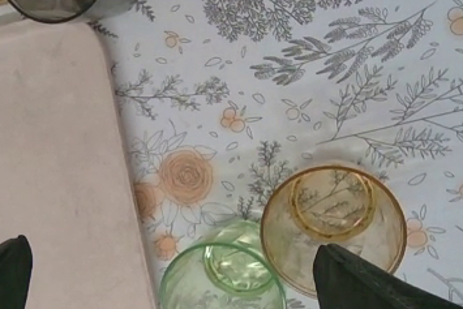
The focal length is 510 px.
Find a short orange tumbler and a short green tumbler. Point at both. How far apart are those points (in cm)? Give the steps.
Short orange tumbler: at (333, 218), depth: about 33.8 cm
Short green tumbler: at (223, 299), depth: about 30.4 cm
Gap in the image plane: about 8.8 cm
Depth gap = 33.8 - 30.4 = 3.4 cm
Distance = sqrt(gap in the image plane^2 + depth gap^2) = sqrt(8.8^2 + 3.4^2) = 9.4 cm
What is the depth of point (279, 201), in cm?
29.4
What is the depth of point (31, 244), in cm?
40.9
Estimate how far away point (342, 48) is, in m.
0.315
